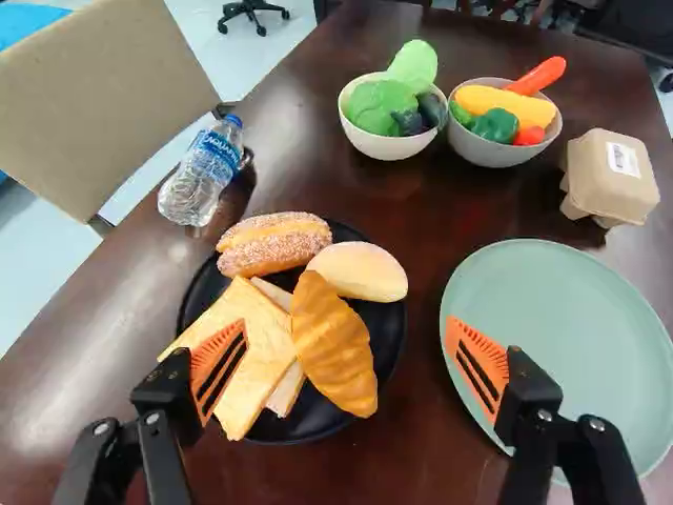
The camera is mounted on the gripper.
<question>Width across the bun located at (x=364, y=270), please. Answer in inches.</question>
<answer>2.4 in</answer>
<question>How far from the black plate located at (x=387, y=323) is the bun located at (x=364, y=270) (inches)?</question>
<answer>2.8 in</answer>
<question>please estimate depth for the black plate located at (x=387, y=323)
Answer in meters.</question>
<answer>0.285 m</answer>
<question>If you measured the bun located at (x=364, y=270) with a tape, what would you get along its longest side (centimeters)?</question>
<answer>10.8 cm</answer>
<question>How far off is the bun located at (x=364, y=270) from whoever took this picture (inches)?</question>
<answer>10.4 in</answer>
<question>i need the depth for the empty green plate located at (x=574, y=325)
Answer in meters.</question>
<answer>0.284 m</answer>
